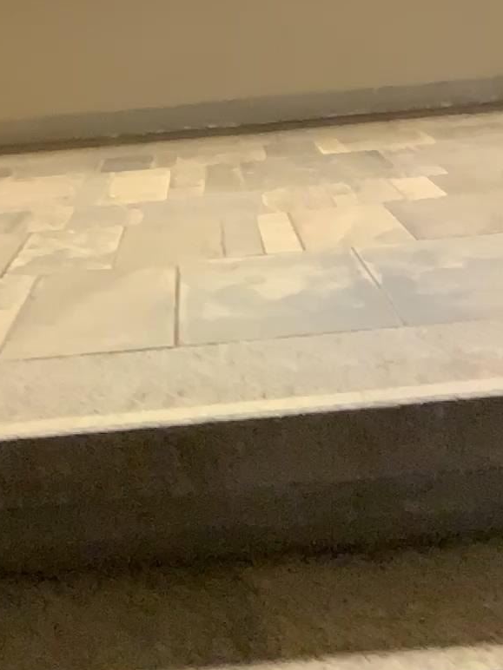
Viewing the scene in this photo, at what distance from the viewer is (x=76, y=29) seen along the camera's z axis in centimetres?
437

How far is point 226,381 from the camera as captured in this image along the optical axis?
1516 mm

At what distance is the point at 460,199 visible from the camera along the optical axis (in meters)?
2.59

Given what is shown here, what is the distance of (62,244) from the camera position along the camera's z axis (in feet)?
8.07

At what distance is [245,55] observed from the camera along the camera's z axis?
4400mm

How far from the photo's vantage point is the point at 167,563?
1429mm

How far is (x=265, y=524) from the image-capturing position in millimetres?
1427

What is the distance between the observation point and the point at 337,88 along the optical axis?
443 centimetres
